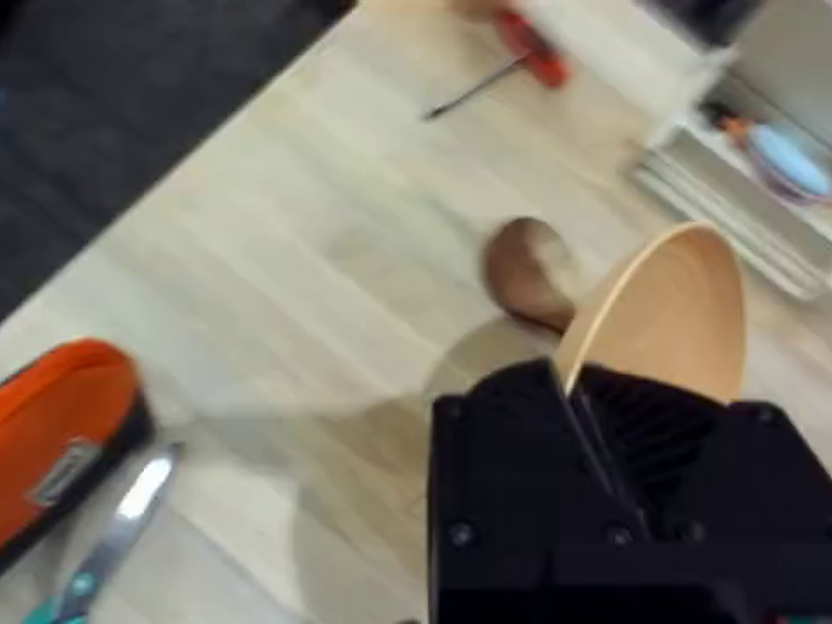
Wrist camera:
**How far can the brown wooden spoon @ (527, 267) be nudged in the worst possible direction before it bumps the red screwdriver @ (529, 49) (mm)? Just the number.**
105

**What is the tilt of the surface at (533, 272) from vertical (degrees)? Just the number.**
86

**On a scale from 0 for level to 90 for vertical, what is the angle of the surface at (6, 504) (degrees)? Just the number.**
71

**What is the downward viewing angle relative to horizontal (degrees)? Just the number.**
72

